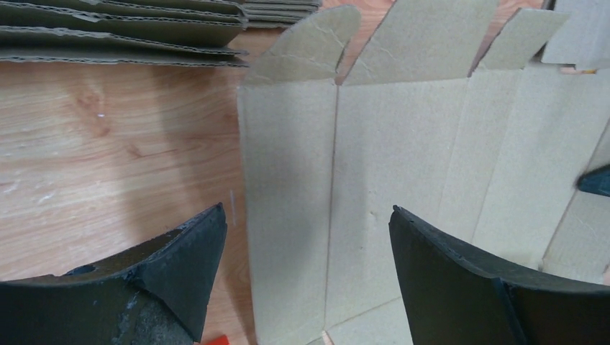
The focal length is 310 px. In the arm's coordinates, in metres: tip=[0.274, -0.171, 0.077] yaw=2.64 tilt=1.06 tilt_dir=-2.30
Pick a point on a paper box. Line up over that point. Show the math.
Paper box: at (460, 144)
Going straight down, the gripper lands at: (298, 211)
Error right in the picture: about 0.111 m
Error up in the picture: about 0.046 m
Picture right, in the arm's axes = (cos(yaw), sin(yaw)) = (cos(2.64), sin(2.64)) = (-0.877, 0.481)
Picture up, in the arm's axes = (-sin(yaw), cos(yaw)) = (-0.481, -0.877)
Move = error right * picture right + error up * picture up = 0.111 * (-0.877, 0.481) + 0.046 * (-0.481, -0.877) = (-0.119, 0.013) m
Target = tip + move = (0.274, -0.171) + (-0.119, 0.013) = (0.155, -0.158) m
Length of the move = sqrt((-0.119)^2 + 0.013^2) = 0.120 m
Lined up to begin with (within 0.02 m)? 0.120 >= 0.02, so no
